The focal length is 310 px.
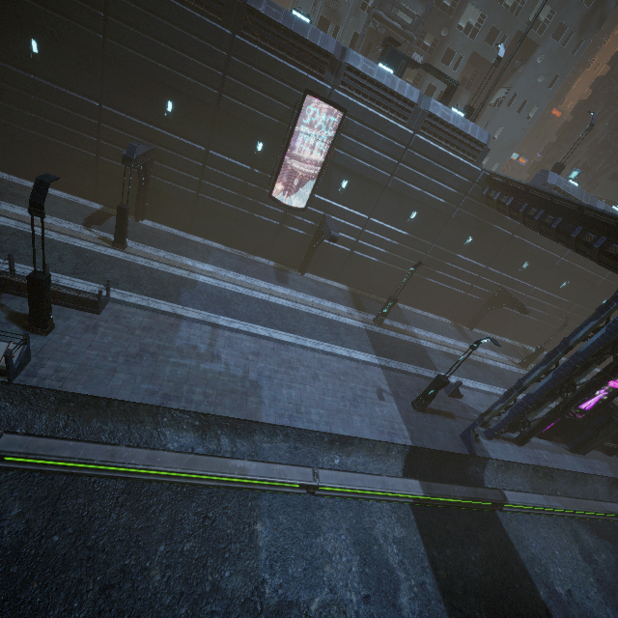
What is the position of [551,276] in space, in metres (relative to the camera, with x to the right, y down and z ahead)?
(22.42, -2.99, 28.53)

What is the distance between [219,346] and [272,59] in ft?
52.6

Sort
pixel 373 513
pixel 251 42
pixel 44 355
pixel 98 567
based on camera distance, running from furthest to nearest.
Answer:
pixel 251 42
pixel 373 513
pixel 44 355
pixel 98 567

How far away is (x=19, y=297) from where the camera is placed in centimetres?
1230

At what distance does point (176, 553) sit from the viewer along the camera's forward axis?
8891 mm

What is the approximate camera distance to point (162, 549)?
8844mm

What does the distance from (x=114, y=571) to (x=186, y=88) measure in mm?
21645

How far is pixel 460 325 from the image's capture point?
29.9 m

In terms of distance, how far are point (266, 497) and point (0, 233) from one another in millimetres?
17185

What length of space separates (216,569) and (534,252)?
3079cm

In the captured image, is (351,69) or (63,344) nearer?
(63,344)

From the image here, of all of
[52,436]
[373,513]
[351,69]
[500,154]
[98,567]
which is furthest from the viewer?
[500,154]

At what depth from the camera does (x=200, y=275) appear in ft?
61.5

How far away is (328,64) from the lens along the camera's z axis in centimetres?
1788

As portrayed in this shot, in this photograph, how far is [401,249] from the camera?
25.0 metres

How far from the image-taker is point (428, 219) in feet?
78.6

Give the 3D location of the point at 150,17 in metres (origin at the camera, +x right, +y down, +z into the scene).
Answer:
(-8.09, -14.83, 15.74)

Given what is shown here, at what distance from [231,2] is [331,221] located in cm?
1257

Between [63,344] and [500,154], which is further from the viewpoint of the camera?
[500,154]

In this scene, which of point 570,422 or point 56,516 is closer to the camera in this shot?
point 56,516

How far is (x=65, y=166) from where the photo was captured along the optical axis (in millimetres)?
19234

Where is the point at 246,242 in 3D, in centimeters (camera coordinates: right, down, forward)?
(-471, -501, 2339)

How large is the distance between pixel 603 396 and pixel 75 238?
101 ft
